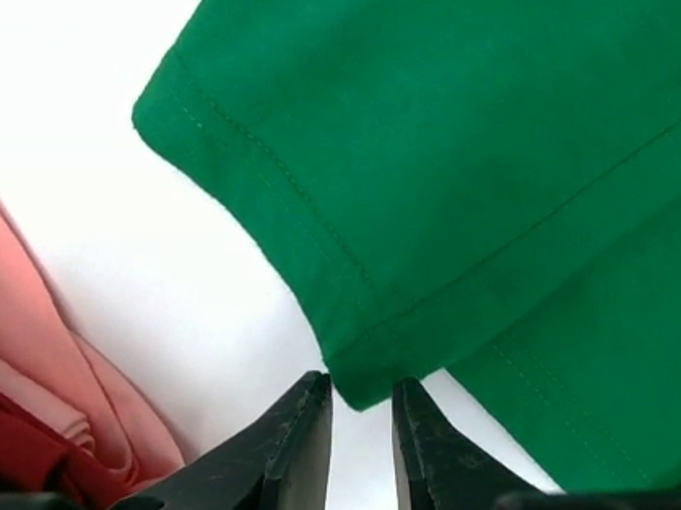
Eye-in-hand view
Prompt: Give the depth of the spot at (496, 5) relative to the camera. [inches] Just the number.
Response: 5.4

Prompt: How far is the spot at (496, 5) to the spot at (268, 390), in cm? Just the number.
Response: 9.3

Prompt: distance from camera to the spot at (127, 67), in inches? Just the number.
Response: 7.0

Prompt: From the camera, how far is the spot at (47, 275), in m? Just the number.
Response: 0.213

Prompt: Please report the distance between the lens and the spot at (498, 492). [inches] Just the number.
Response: 3.0

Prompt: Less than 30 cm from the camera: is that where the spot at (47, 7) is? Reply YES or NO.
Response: YES

